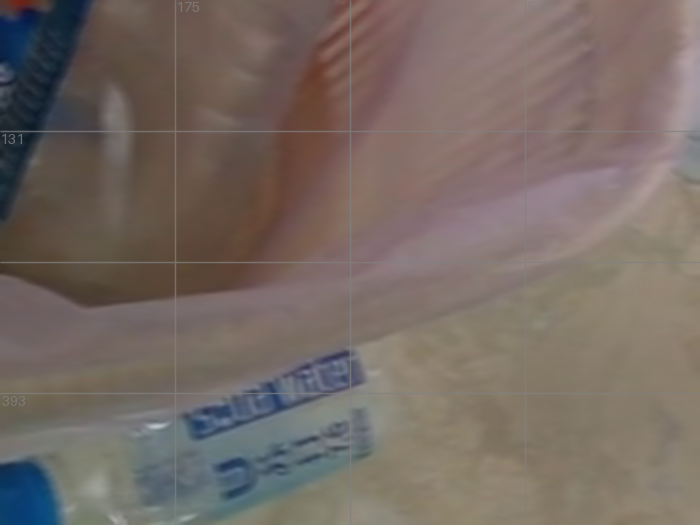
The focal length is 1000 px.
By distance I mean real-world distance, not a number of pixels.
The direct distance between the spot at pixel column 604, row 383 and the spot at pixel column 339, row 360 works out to 230 mm.
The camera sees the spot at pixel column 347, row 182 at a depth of 228 mm.
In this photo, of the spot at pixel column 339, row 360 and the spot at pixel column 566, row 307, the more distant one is the spot at pixel column 566, row 307.
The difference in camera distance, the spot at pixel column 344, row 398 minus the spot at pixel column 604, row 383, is -173 mm.
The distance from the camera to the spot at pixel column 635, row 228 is 640 mm.
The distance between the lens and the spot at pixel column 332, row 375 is 401 mm.
